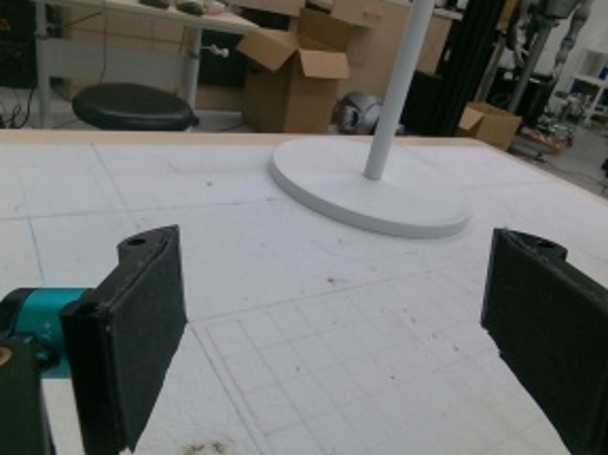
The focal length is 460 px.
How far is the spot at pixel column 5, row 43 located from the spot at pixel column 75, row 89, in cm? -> ~74.3 centimeters
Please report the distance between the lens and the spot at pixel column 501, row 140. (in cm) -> ~275.7 centimeters
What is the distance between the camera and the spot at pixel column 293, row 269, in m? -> ~0.316 meters
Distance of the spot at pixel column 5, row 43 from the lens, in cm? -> ~223.3 centimeters
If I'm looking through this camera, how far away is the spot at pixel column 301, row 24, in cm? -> ~267.7 centimeters
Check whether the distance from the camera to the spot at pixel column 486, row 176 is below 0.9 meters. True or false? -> true
